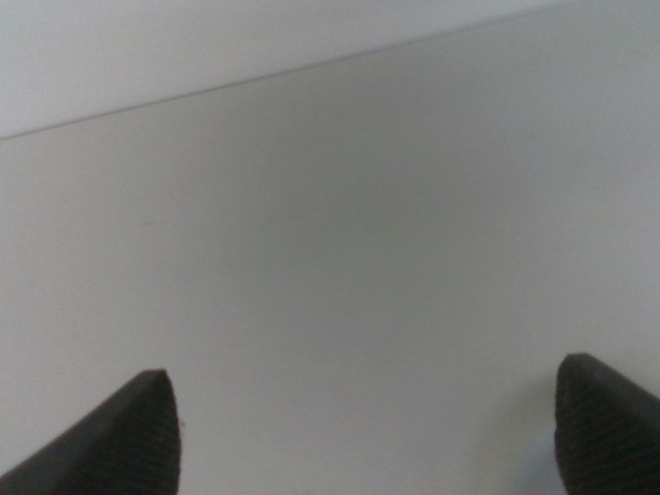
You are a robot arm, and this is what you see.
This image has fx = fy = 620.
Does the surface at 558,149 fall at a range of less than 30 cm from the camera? no
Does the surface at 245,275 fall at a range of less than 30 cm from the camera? no
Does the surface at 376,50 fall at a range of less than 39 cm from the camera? no
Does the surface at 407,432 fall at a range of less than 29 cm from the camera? no
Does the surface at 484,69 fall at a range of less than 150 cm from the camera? yes
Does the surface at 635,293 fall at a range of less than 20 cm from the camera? no
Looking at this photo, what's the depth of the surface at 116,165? It's roughly 53.1 cm from the lens.
